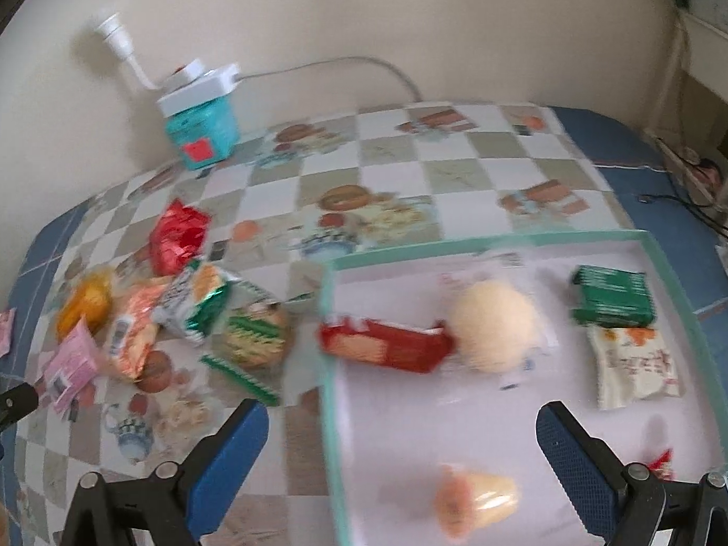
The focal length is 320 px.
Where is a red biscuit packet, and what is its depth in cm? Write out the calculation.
Position in the image: (388, 343)
Edges: (319, 338), (454, 352)
Size in the image = √((454 − 319)² + (352 − 338)²) = 136 px
True size ≈ 7.6 cm
Depth = focal length × true size ÷ size in the image = 320 × 7.6 ÷ 136 = 17.9 cm
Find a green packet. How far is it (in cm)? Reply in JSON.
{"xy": [612, 296], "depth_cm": 20.2}
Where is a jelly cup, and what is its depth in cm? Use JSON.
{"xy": [478, 502], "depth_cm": 13.3}
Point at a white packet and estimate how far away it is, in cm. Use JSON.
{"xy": [633, 367], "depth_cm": 18.0}
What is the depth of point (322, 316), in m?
0.20
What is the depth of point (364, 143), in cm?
34.9
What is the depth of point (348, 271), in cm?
23.3
